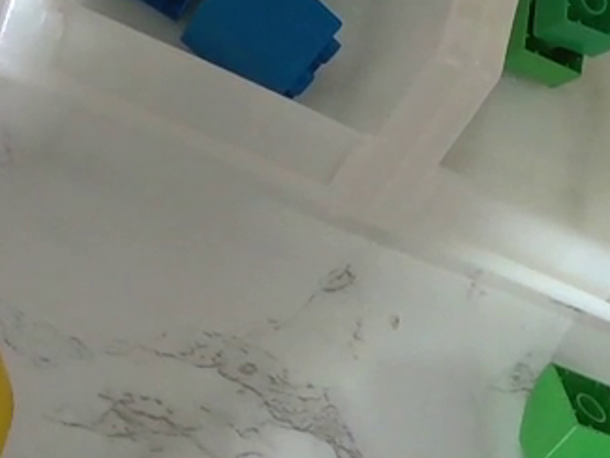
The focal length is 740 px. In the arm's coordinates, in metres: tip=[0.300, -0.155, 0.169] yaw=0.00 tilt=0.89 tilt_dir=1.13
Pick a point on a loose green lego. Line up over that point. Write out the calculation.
Loose green lego: at (579, 423)
Where the gripper would land: (143, 357)
Error right in the image ≈ 0.147 m
Error up in the image ≈ -0.021 m
Image right, in the arm's axes = (cos(yaw), sin(yaw)) = (cos(0.00), sin(0.00)) = (1.000, 0.000)
Image up, in the arm's axes = (-sin(yaw), cos(yaw)) = (0.000, 1.000)
Move = error right × image right + error up × image up = 0.147 × (1.000, 0.000) + (-0.021) × (0.000, 1.000) = (0.147, -0.021) m
Target = tip + move = (0.300, -0.155) + (0.147, -0.021) = (0.447, -0.176) m
Length of the move = √(0.147² + (-0.021)²) = 0.148 m
Lined up already (within 0.02 m)? 0.148 ≥ 0.02, so no
